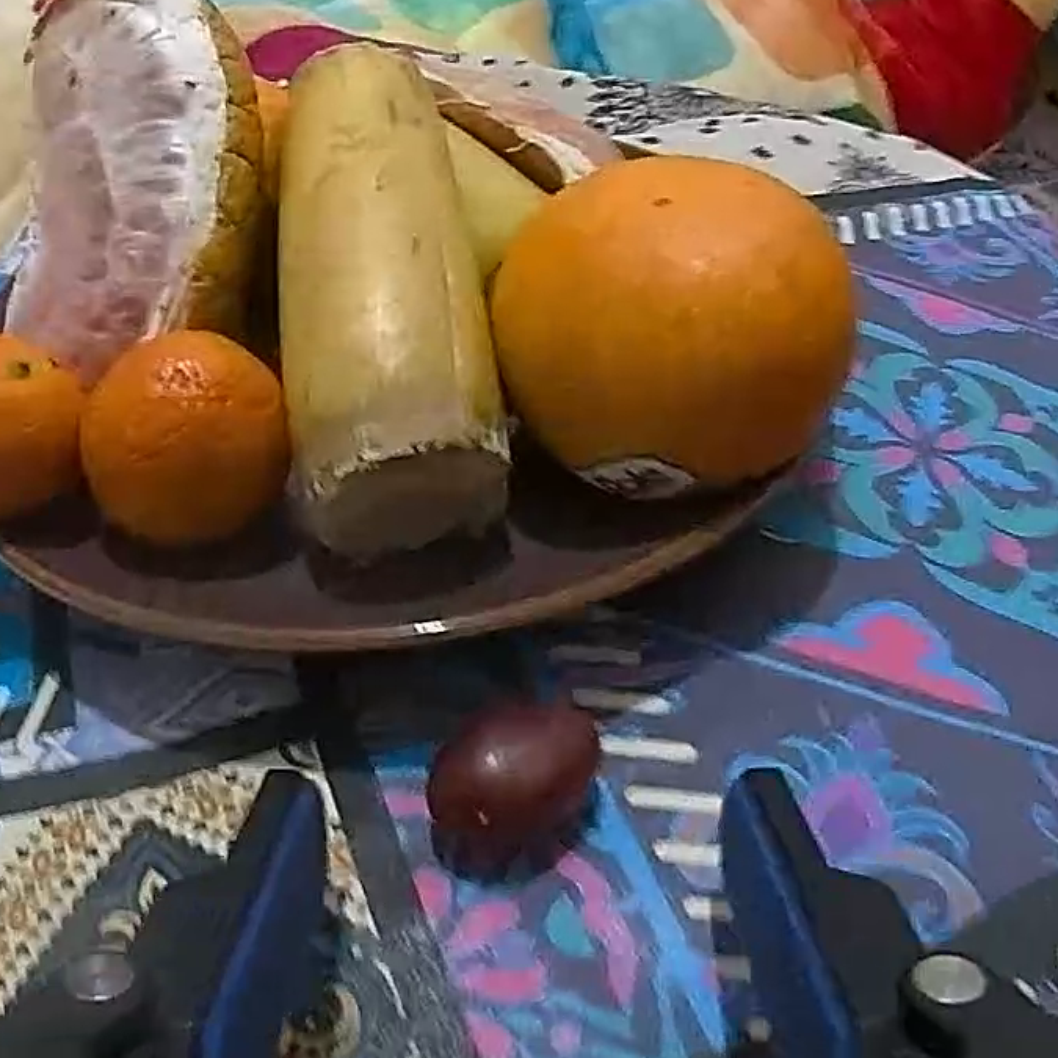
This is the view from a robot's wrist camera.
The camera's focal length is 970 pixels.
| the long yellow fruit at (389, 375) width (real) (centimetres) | 3.2 |
